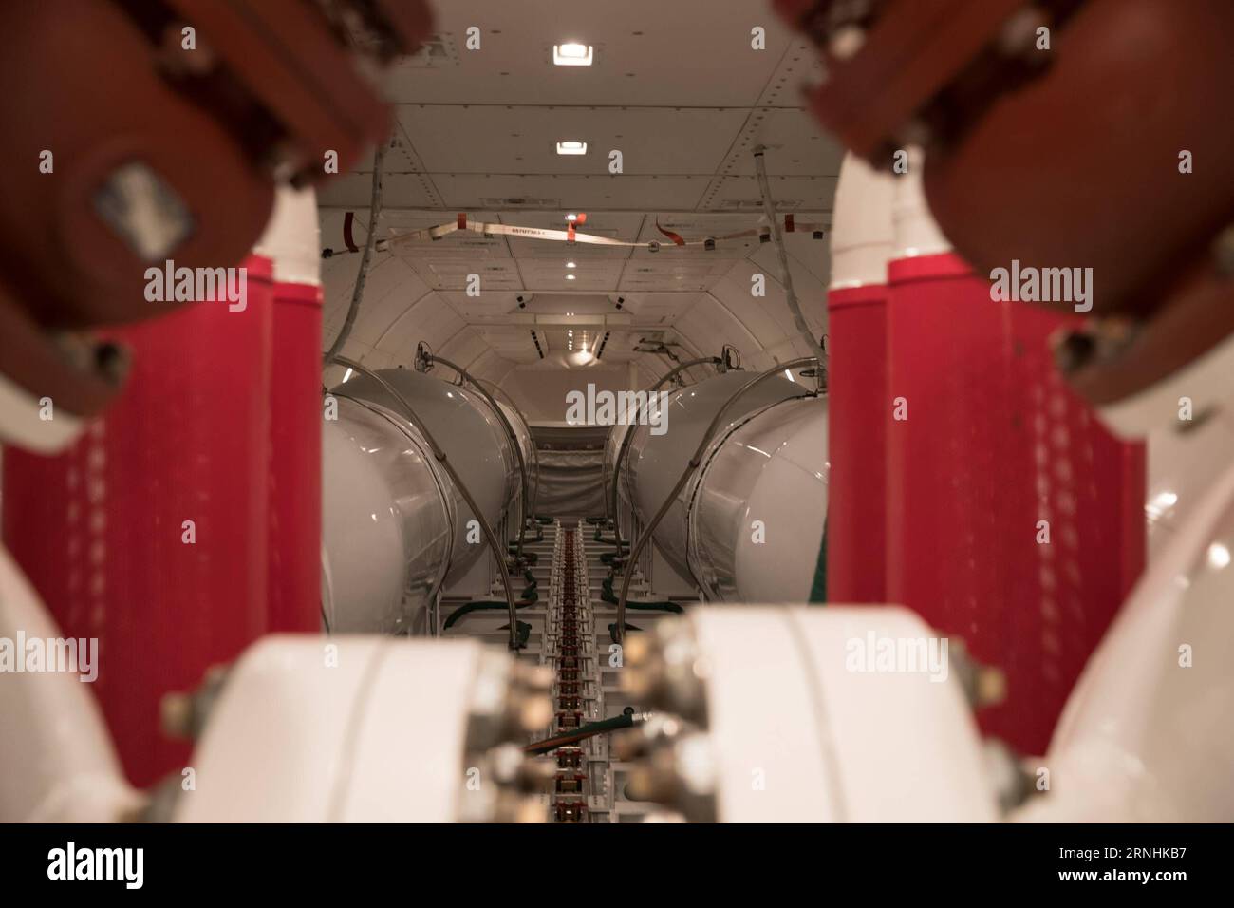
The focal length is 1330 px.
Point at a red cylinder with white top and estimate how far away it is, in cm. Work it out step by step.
Position in the image: (1000, 481)
Endpoints: (916, 160), (1044, 747)
Size in the image = sqrt((1044 - 916)**2 + (747 - 160)**2) = 601 px
Physical size ~ 81.6 cm
Depth = focal length * physical size / size in the image = 1330 * 81.6 / 601 = 180.6 cm
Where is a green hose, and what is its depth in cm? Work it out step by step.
Position in the image: (583, 732)
Endpoints: (526, 750), (633, 717)
Size in the image = sqrt((633 - 526)**2 + (750 - 717)**2) = 112 px
Physical size ~ 24.3 cm
Depth = focal length * physical size / size in the image = 1330 * 24.3 / 112 = 288.6 cm
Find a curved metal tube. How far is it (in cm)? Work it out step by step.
Position in the image: (686, 477)
Endpoints: (615, 635), (805, 356)
Size in the image = sqrt((805 - 615)**2 + (635 - 356)**2) = 338 px
Physical size ~ 106.5 cm
Depth = focal length * physical size / size in the image = 1330 * 106.5 / 338 = 419.1 cm
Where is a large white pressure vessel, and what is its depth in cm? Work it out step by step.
Position in the image: (406, 498)
Endpoints: (364, 632), (439, 379)
Size in the image = sqrt((439 - 364)**2 + (632 - 379)**2) = 264 px
Physical size ~ 77.2 cm
Depth = focal length * physical size / size in the image = 1330 * 77.2 / 264 = 388.9 cm
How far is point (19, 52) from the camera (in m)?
1.061
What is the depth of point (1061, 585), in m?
1.794
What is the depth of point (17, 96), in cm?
106.3
